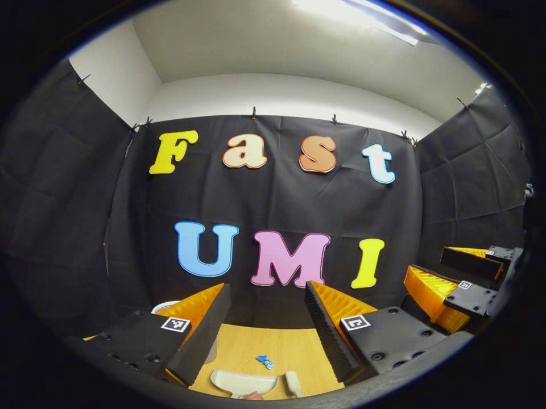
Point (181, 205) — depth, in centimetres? 88.6cm
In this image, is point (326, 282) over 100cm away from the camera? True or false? false
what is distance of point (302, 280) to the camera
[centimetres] 80.7cm
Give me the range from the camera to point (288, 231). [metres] 0.859m
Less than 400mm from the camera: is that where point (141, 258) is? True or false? false
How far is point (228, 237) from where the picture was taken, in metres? 0.847m
